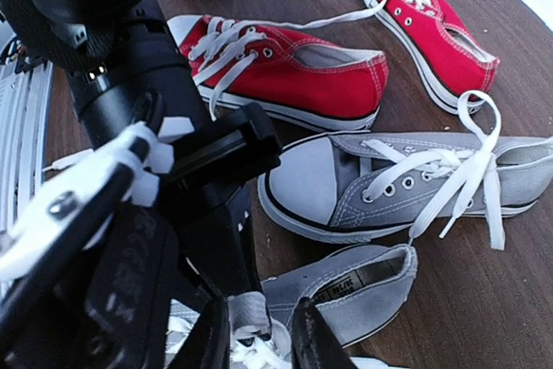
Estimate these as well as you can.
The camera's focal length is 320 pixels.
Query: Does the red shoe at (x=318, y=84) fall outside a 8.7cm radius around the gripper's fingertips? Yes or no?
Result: Yes.
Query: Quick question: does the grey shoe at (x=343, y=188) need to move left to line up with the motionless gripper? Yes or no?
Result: Yes.
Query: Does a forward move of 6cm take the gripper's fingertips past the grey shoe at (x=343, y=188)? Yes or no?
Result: No.
